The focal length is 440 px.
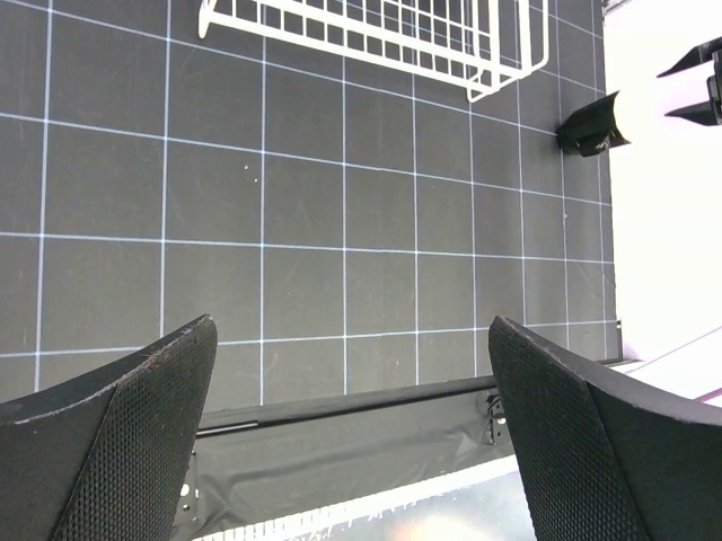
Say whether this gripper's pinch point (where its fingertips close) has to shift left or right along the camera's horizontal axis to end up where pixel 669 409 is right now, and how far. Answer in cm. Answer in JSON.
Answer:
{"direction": "right", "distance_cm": 5.5}

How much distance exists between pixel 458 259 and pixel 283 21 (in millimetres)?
384

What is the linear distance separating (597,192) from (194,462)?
78.3 cm

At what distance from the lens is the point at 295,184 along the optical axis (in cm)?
52.8

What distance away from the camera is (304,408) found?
52.0 cm

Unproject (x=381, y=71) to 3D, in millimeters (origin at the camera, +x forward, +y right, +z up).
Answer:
(597, 27, 273)

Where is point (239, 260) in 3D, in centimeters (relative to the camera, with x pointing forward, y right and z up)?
(49.3, -13.6, 1.3)

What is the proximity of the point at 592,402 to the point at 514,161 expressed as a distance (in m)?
0.687

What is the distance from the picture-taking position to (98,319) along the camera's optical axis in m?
0.424

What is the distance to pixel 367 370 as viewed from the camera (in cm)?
56.1

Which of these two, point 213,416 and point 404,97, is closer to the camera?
point 213,416

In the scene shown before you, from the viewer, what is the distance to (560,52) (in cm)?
78.1

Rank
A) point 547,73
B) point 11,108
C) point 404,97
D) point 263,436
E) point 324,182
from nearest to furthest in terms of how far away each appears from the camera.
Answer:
point 11,108 → point 263,436 → point 324,182 → point 404,97 → point 547,73

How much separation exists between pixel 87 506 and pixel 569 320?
78.7 centimetres

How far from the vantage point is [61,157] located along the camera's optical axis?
417 mm

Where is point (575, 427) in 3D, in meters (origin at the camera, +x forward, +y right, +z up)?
(0.092, 0.045, -0.032)

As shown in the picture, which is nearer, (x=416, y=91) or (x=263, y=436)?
(x=263, y=436)

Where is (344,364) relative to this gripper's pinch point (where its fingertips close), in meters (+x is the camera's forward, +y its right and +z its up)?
(0.398, -0.018, -0.095)

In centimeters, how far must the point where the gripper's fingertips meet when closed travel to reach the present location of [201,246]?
36.9

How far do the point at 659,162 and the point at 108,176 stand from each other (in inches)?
34.84

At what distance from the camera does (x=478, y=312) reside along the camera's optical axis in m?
0.656

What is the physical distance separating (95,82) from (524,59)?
0.514m

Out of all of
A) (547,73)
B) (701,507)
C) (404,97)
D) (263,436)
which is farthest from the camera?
(547,73)

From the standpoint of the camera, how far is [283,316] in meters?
0.513

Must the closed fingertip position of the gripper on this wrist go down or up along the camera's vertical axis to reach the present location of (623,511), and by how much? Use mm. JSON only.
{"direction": "down", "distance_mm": 24}

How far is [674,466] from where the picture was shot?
0.064 meters
